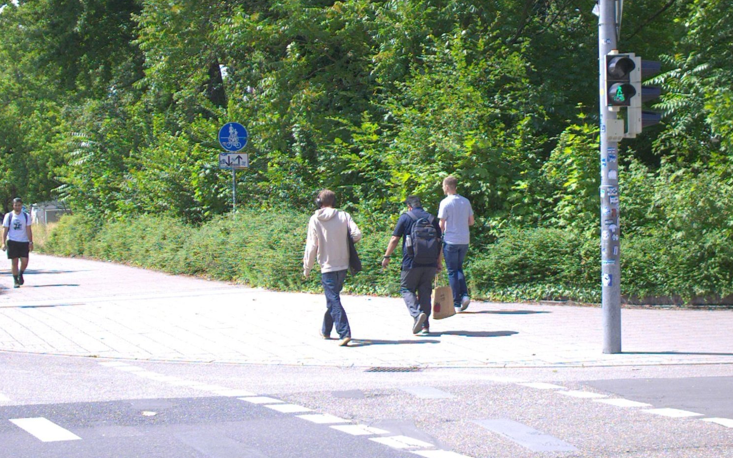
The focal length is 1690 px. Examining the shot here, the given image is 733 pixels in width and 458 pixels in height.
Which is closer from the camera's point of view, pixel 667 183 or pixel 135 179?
pixel 667 183

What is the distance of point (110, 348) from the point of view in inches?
771

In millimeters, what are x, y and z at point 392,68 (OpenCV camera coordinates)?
(437, -2650, 28235)

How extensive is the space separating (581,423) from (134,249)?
107 ft

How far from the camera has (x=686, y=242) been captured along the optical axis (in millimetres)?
23541

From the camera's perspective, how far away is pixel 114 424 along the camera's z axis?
1195 cm

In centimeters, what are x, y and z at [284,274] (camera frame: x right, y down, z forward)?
(-138, 77, 2853)

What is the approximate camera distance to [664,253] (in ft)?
77.0

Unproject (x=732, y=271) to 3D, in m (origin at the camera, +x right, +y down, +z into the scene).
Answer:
(4.95, 0.57, 22.91)

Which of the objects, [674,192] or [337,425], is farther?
[674,192]

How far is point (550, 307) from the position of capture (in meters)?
23.2

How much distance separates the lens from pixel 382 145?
28302mm

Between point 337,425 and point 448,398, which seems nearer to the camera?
point 337,425

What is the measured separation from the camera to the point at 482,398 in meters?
13.3

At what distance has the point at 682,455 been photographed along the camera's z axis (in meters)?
10.1

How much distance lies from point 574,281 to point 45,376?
9.83m

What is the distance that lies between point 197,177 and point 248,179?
2.98 meters

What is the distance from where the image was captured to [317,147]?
1265 inches

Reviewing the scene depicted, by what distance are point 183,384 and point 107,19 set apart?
35242 mm

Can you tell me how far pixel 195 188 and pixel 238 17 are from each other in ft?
18.6

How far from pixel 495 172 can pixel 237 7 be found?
41.5 feet

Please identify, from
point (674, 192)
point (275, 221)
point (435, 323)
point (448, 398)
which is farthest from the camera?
point (275, 221)

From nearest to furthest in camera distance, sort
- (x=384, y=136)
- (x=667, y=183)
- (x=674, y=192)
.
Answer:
1. (x=674, y=192)
2. (x=667, y=183)
3. (x=384, y=136)
